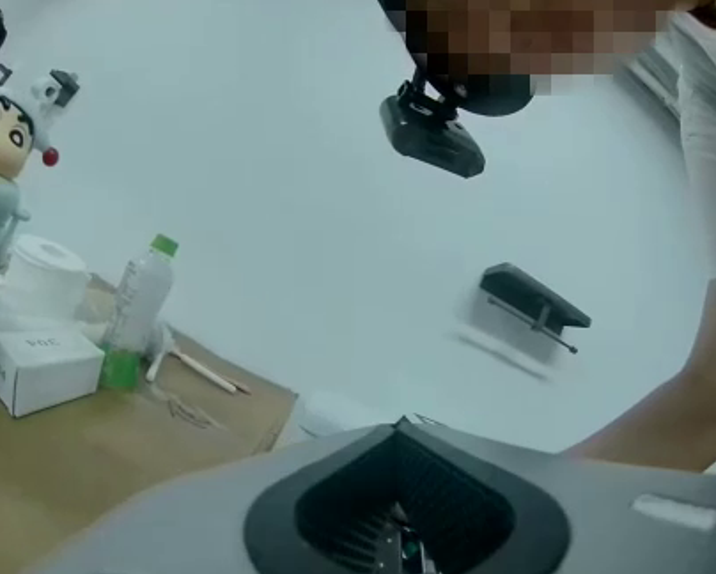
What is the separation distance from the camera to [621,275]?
2.085ft

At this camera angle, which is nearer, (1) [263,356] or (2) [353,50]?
(1) [263,356]

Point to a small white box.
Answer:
(45,367)

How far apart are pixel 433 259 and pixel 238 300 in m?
0.442

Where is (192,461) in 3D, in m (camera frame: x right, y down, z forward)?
(-0.168, 0.170, 0.217)

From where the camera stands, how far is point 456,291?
0.592m

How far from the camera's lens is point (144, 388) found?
29.3 cm

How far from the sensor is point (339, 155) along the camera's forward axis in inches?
24.45

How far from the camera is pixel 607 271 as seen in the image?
632 mm

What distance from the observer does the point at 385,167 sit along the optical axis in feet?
2.042

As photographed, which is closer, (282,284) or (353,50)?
(282,284)

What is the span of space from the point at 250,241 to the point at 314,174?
21.5 centimetres

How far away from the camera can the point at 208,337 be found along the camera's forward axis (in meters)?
0.539

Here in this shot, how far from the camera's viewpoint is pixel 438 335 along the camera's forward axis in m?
0.576

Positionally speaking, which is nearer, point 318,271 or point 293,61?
point 318,271

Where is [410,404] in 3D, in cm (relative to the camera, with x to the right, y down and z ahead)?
(11.2, 26.1, 55.0)

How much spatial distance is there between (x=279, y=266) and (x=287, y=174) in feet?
0.734

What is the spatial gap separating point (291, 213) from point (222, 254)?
17.8cm
